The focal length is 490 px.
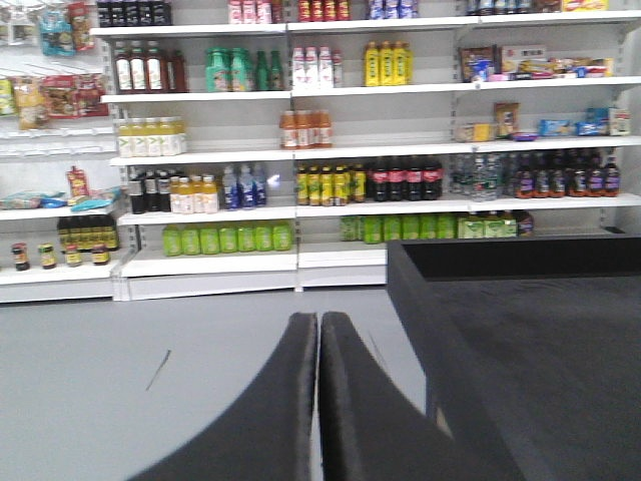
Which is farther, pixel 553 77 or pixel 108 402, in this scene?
pixel 553 77

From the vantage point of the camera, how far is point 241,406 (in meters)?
0.077

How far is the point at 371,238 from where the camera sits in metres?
2.752

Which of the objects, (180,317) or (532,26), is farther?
(532,26)

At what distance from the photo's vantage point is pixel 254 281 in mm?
2555

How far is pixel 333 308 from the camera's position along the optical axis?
2.378 metres

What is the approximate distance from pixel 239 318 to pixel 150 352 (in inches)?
16.93

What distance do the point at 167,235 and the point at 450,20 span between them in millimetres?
1779

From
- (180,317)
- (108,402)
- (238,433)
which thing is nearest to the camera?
(238,433)

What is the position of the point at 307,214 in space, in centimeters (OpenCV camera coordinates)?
(-4.4, -5.8, 252.4)

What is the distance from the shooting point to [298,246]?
2.802 m

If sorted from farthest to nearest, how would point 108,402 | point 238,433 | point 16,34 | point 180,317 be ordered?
point 16,34, point 180,317, point 108,402, point 238,433

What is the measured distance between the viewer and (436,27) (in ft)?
8.138

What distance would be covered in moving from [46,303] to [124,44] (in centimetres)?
134.9

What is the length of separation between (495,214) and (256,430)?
2.744 meters

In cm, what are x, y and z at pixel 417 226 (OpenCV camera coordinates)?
(55.7, 0.3, 273.8)

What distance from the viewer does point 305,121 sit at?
254.6cm

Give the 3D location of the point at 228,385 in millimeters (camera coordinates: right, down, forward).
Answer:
(-314, 571, 1789)

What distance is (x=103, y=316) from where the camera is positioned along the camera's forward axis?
2378 mm

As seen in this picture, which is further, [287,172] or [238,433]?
[287,172]

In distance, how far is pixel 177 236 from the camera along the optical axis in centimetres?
266.8

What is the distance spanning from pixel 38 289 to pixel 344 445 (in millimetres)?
2819

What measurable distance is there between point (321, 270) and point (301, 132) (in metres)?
0.712
